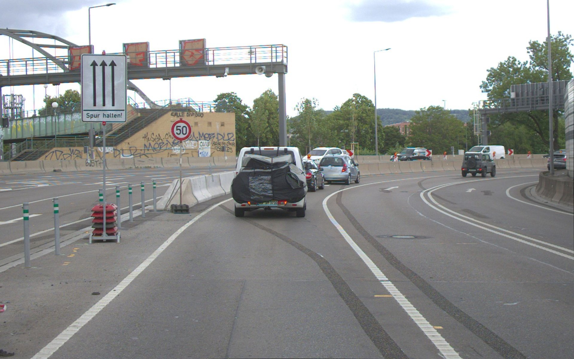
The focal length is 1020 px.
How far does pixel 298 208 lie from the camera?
84.2 feet

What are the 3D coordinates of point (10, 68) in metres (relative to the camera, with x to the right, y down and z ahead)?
(-16.43, -6.38, 61.25)

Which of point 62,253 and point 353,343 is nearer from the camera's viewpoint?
point 353,343

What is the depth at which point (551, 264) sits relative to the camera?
16.1 meters

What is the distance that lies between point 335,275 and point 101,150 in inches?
2661

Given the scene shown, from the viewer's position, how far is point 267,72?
56.3 m

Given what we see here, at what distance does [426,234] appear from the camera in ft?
72.5

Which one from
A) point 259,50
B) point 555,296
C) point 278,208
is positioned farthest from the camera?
point 259,50

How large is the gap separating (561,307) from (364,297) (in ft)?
7.24

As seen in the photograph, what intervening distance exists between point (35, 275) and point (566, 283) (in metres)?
7.26

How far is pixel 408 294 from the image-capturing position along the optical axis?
40.3 ft

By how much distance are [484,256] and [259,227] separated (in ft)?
26.2

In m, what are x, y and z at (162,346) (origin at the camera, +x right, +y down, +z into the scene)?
(-1.04, 1.43, 8.66)

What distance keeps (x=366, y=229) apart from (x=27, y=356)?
53.0 ft

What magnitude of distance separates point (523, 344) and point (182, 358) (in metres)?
3.02

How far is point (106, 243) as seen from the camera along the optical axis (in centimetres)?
1917

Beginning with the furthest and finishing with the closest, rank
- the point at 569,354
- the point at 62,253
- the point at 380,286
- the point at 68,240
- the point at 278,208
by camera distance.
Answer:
the point at 278,208 → the point at 68,240 → the point at 62,253 → the point at 380,286 → the point at 569,354

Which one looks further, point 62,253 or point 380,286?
point 62,253

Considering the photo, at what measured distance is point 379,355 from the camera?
836 centimetres

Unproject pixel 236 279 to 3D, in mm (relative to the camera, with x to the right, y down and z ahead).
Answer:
(-646, 1370, 13606)

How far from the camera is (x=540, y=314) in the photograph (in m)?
10.7

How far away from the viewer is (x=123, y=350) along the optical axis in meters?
8.48

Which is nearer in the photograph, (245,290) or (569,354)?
(569,354)
